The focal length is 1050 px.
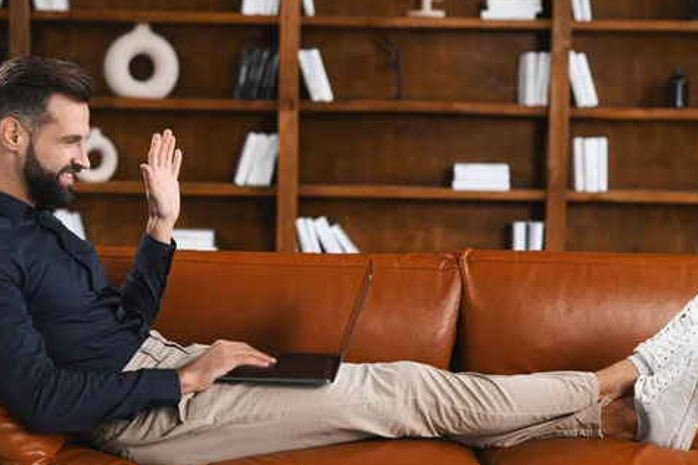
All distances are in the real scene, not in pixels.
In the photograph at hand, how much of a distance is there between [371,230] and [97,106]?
4.24 feet

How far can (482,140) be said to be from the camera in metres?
4.62

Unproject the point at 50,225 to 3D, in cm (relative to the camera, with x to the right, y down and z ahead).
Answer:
(-60, -1, 209)

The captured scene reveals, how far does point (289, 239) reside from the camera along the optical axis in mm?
4419

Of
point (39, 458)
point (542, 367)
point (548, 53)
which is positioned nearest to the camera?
point (39, 458)

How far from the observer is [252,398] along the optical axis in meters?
1.99

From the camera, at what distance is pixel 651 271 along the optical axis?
99.0 inches

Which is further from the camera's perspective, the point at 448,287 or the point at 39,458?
the point at 448,287

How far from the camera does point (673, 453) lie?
6.38 feet

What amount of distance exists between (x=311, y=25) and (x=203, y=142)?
69 centimetres

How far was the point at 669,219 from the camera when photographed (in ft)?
15.2

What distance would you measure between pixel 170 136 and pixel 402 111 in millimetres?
2219

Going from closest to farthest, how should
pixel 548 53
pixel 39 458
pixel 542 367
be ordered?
pixel 39 458 < pixel 542 367 < pixel 548 53

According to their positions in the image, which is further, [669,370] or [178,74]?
[178,74]

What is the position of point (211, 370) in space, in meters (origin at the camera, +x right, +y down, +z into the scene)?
(-0.26, 0.26, 1.98)

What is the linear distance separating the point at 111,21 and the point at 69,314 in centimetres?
270

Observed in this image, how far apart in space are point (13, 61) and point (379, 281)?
0.95m

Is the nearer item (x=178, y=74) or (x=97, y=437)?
(x=97, y=437)

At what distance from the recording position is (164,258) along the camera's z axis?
2282mm

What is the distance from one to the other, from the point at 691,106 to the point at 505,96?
2.66ft

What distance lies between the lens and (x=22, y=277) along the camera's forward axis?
1.96 meters

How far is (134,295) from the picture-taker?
226 cm

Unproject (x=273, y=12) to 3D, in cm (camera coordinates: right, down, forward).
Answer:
(-32, -92, 440)
